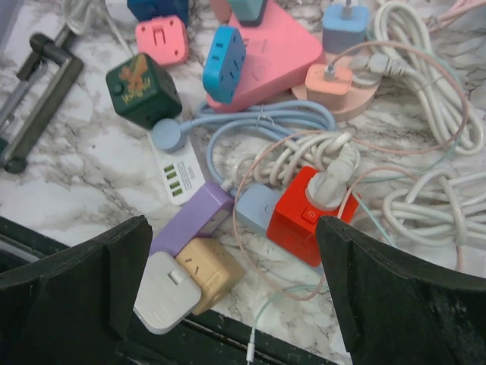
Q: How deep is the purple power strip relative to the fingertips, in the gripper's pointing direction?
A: The gripper's remaining advance to be level with the purple power strip is 10.0 cm.
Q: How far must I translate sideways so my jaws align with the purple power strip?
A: The arm's lateral step to align the jaws with the purple power strip is 2.9 cm left.
